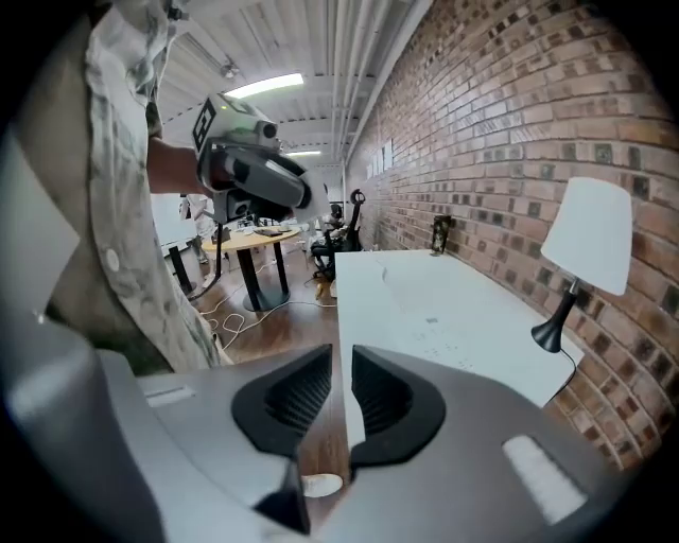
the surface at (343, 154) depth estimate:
409 cm
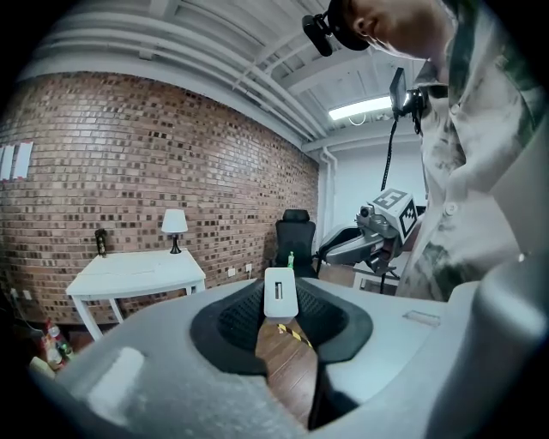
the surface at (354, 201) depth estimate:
232 cm
